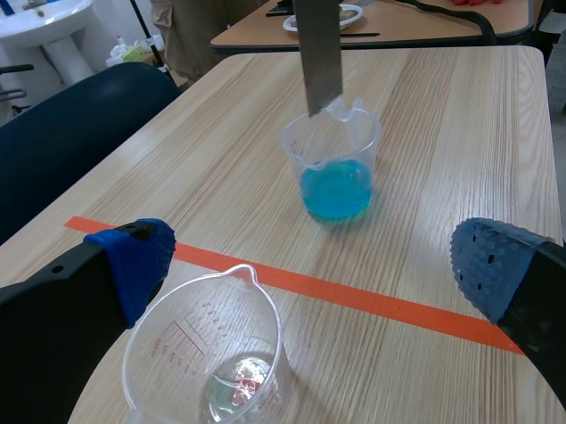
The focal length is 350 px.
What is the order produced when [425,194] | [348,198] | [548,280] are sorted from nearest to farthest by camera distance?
[548,280] < [348,198] < [425,194]

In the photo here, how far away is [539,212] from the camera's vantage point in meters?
0.322

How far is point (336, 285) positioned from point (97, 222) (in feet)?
1.042

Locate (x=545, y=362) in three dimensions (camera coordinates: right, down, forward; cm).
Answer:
(5.9, 3.4, 7.6)

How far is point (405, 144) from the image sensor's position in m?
0.435

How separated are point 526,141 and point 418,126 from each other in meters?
0.122

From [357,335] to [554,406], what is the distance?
0.419 ft

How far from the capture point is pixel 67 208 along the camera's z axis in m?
0.478

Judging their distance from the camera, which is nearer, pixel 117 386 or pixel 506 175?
pixel 117 386

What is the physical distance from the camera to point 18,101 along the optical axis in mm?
2073

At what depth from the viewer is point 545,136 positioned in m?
0.397

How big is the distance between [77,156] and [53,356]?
2.076 ft

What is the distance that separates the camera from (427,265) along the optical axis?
30.5 cm

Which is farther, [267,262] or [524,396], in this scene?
[267,262]

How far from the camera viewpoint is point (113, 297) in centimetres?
8.7

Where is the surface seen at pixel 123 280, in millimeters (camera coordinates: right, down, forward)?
(-41, 17, 89)

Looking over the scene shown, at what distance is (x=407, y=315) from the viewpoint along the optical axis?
10.82 inches

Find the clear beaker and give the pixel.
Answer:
(206, 355)
